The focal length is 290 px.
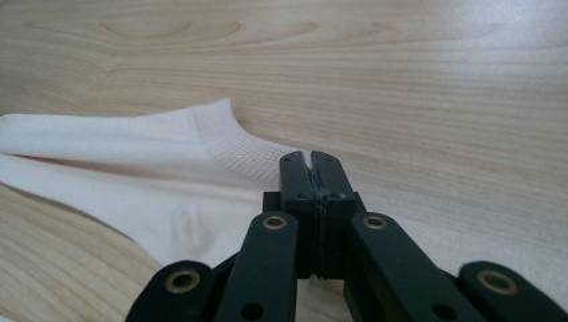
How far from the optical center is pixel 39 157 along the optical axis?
0.576ft

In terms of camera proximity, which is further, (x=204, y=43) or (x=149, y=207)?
(x=204, y=43)

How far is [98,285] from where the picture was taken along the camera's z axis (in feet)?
0.407

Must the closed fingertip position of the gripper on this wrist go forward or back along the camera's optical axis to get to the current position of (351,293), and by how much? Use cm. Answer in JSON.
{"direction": "back", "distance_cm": 4.0}

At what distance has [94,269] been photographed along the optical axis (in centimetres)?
12.9

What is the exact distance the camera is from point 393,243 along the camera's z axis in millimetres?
65

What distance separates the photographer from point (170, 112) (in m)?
0.158

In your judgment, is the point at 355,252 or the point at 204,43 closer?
the point at 355,252

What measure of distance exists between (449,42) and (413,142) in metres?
0.054

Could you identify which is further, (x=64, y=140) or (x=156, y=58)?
(x=156, y=58)

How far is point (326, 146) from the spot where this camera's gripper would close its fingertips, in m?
0.020

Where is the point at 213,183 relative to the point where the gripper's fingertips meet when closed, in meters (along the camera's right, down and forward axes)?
(-0.036, 0.000, 0.001)

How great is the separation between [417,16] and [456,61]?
0.034 m

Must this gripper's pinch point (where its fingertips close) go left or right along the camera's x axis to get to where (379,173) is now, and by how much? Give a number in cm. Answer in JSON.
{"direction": "right", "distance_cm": 2.8}

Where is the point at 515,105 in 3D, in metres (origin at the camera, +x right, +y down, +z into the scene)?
(0.085, -0.021, 0.106)

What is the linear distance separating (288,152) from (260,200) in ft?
0.068

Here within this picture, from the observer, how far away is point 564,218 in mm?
86

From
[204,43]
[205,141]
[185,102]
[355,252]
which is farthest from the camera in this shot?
[204,43]

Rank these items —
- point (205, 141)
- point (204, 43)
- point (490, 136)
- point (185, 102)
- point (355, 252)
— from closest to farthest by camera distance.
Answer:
point (355, 252) → point (490, 136) → point (205, 141) → point (185, 102) → point (204, 43)

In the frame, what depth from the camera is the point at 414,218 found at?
99 mm

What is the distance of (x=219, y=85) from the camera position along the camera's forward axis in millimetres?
160

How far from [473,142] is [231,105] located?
10.7 cm

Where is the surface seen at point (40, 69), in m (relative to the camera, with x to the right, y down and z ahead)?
(-0.196, -0.075, 0.234)

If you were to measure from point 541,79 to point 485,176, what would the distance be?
46 millimetres

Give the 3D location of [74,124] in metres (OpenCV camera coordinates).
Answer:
(-0.129, -0.023, 0.178)

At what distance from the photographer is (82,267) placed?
0.131m
